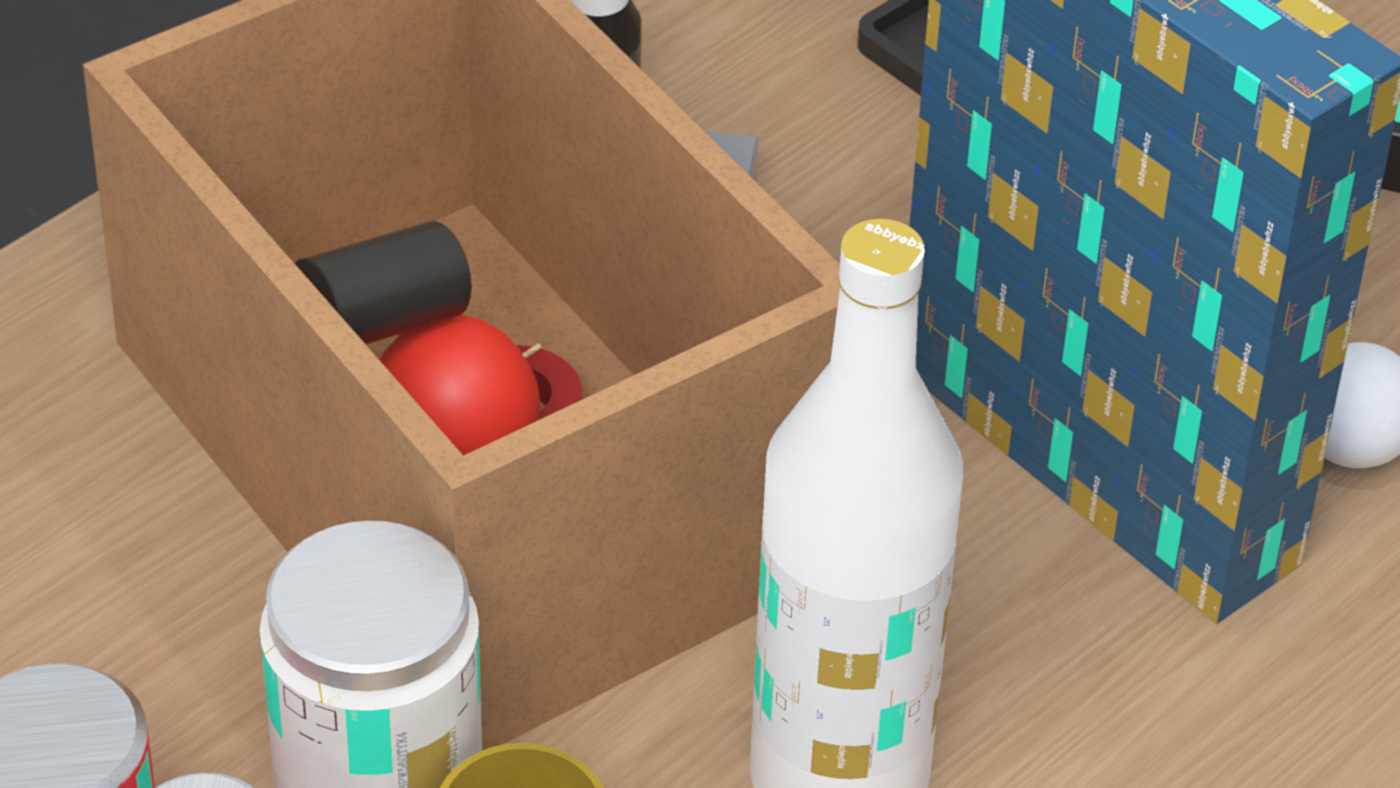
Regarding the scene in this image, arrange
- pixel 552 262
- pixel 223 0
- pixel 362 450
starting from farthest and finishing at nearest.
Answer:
pixel 223 0, pixel 552 262, pixel 362 450

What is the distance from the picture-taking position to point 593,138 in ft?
5.457

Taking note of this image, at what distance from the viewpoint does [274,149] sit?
1.703 metres

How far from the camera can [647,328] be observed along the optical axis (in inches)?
66.78

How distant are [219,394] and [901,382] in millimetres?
380

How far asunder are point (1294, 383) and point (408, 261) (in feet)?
1.234

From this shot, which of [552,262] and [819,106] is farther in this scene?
[819,106]

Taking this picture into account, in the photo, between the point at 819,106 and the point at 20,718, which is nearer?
the point at 20,718

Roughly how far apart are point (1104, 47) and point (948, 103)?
11.9 centimetres

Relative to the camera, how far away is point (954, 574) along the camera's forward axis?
165.3 cm

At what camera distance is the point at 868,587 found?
143.6cm

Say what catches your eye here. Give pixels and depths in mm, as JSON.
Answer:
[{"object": "cylinder", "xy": [394, 280], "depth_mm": 1588}, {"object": "jar", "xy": [370, 660], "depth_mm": 1425}]

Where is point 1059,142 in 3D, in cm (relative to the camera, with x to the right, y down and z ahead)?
(15.0, -10.5, 155.9)

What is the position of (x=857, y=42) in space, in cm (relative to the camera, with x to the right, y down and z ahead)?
(8.0, -17.8, 190.3)

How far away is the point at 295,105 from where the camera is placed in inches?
66.65

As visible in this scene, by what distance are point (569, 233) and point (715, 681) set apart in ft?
0.788

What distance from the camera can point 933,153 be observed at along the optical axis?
5.366ft

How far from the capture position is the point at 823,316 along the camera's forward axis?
5.000 feet
